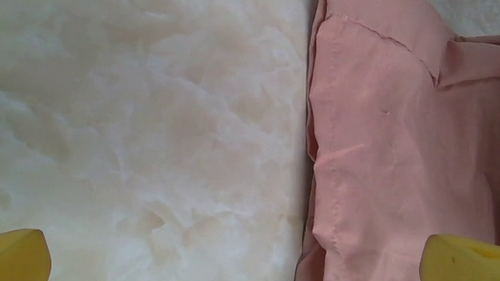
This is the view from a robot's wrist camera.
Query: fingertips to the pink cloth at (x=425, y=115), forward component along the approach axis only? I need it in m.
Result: ~0.23 m
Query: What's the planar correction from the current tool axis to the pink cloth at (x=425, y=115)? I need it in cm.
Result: Right: 17 cm, down: 8 cm
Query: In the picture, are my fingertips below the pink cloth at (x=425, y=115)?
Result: Yes
